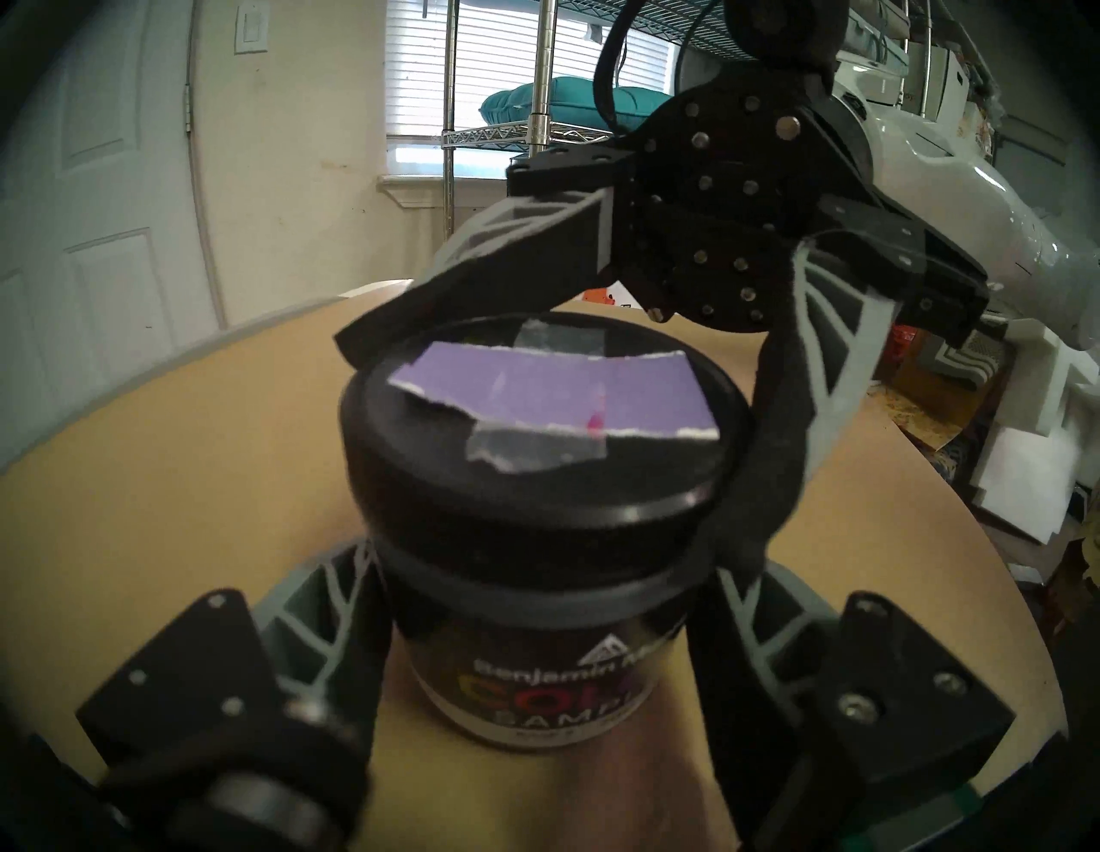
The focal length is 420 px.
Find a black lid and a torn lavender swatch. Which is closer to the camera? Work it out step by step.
Black lid: at (586, 524), depth ≈ 5.4 cm
Torn lavender swatch: at (525, 388), depth ≈ 7.5 cm
Depths: 5.4 < 7.5
Closer: black lid
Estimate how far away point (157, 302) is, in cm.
79.3
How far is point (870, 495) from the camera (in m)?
0.186
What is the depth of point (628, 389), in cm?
7.7
